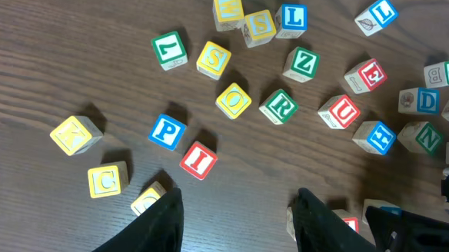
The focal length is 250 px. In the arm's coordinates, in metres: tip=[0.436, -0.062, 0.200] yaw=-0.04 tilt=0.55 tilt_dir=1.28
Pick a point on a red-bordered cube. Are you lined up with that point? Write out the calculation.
Red-bordered cube: at (199, 160)
Where the gripper would land: (210, 158)
Gap right in the picture ~ -0.011 m
Gap up in the picture ~ -0.002 m
Picture right, in the arm's axes = (cos(yaw), sin(yaw)) = (cos(-0.04), sin(-0.04)) = (0.999, -0.040)
Picture up, in the arm's axes = (-sin(yaw), cos(yaw)) = (0.040, 0.999)
Move = gap right * picture right + gap up * picture up = -0.011 * (0.999, -0.040) + (-0.002) * (0.040, 0.999) = (-0.011, -0.002) m
New position = tip + move = (0.436, -0.062) + (-0.011, -0.002) = (0.425, -0.064) m
Length of the move = sqrt((-0.011)**2 + (-0.002)**2) = 0.011 m
Lined up (within 0.02 m)? 0.011 < 0.02, so yes
